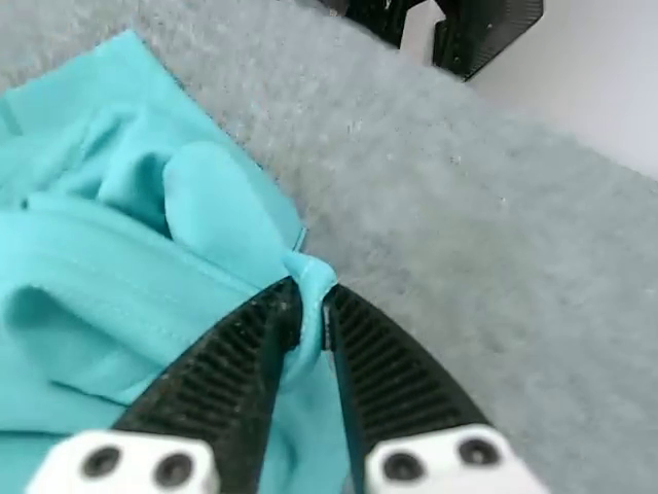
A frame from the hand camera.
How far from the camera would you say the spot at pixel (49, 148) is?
6.6 inches

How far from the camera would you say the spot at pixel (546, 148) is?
10.3 inches

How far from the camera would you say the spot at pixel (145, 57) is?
7.7 inches

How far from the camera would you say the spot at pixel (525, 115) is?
10.3 inches

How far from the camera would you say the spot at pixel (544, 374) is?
8.8 inches

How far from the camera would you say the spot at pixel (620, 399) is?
9.3 inches

